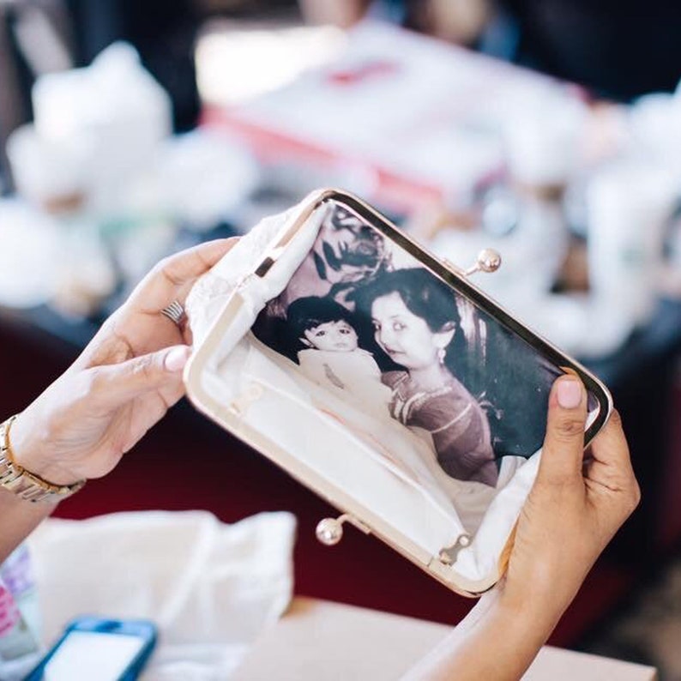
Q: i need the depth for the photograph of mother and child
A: approximately 772 millimetres
